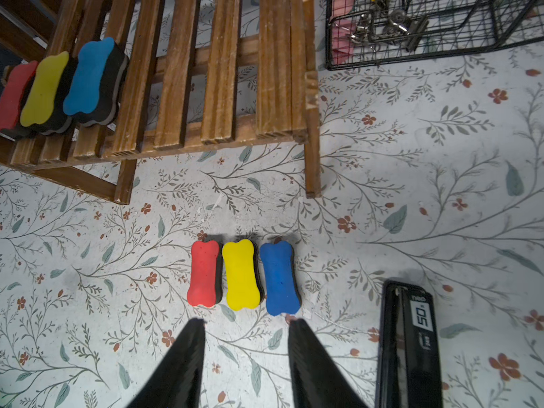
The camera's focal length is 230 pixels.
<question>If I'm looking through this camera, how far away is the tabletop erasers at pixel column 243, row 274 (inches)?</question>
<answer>10.3 inches</answer>
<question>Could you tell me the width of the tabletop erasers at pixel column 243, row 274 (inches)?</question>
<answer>1.5 inches</answer>
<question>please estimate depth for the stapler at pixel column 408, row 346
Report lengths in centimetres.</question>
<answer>18.3 centimetres</answer>
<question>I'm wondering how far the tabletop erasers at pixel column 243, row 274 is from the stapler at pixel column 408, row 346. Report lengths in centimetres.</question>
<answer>15.8 centimetres</answer>
